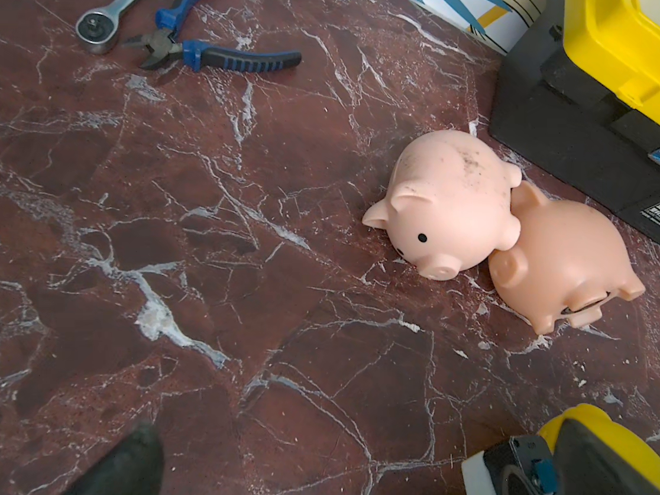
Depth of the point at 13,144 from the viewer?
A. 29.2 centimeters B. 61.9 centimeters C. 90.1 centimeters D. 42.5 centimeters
A.
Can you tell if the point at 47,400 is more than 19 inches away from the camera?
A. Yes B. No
B.
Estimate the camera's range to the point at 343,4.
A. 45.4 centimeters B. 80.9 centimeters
A.
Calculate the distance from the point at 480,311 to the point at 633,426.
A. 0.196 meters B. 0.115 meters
A.
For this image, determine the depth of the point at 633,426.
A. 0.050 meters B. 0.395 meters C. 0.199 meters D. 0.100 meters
B.
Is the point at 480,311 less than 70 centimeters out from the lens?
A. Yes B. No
A.
